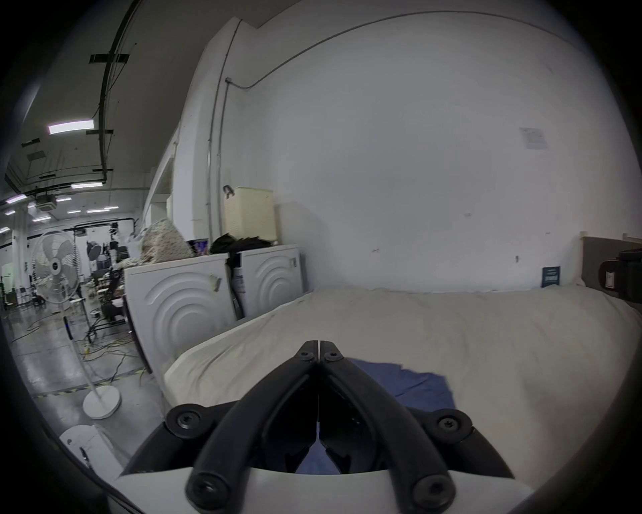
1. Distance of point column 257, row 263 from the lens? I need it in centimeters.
Looking through the camera, point column 257, row 263 is about 114.7 cm away.
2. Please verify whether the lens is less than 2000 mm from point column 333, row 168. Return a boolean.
True
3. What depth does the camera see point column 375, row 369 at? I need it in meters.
Relative to the camera, point column 375, row 369 sits at a depth of 0.442 m.
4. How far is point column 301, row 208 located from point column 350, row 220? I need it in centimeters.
A straight line from point column 301, row 208 to point column 350, row 220 would be 47.0 cm long.
